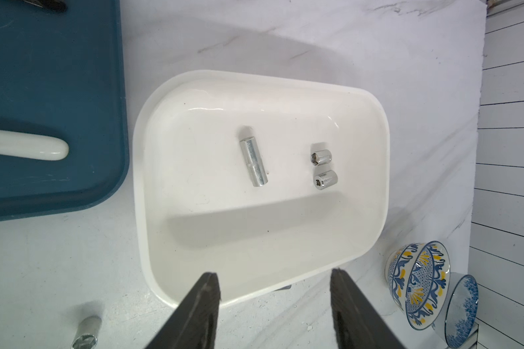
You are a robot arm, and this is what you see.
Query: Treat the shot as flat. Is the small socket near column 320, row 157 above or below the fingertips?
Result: above
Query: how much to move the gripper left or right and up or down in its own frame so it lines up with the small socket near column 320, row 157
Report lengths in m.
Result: 0.065 m right; 0.036 m down
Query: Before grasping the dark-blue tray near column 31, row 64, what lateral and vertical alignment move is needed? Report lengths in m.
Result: 0.163 m left; 0.069 m up
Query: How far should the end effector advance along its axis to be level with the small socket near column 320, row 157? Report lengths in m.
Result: 0.171 m
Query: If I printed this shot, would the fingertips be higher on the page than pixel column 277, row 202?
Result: no
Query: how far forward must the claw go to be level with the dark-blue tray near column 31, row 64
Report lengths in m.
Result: 0.102 m
